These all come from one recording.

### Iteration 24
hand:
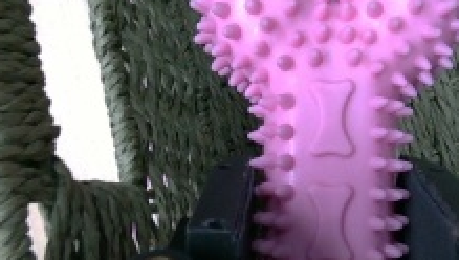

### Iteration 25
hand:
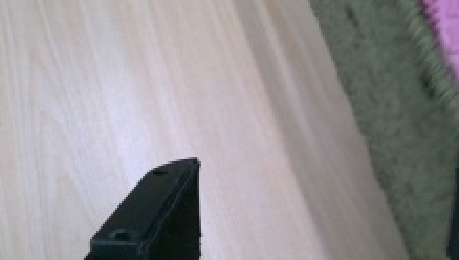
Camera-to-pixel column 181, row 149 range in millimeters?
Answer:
I'd say 265 millimeters.
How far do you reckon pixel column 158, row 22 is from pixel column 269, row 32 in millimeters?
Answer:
They're about 70 millimeters apart.
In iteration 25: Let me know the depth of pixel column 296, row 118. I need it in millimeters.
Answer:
Somewhere near 256 millimeters.
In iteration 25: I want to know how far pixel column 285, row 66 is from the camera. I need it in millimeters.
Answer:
About 267 millimeters.
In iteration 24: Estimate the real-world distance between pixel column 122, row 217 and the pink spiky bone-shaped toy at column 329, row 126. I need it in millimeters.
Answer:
I get 46 millimeters.
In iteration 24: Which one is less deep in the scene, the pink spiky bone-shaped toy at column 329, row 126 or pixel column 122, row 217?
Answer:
The pink spiky bone-shaped toy at column 329, row 126.
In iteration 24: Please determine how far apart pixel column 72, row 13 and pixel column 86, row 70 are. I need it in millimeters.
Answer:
That's roughly 28 millimeters.
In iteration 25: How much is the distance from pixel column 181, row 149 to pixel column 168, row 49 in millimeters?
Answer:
Best guess: 64 millimeters.
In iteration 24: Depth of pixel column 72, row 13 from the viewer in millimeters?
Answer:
Roughly 226 millimeters from the viewpoint.
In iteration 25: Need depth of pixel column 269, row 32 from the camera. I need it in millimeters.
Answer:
I'd say 275 millimeters.
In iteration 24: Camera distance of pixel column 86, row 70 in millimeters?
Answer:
Roughly 221 millimeters from the viewpoint.
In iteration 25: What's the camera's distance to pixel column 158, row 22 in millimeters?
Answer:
About 293 millimeters from the camera.
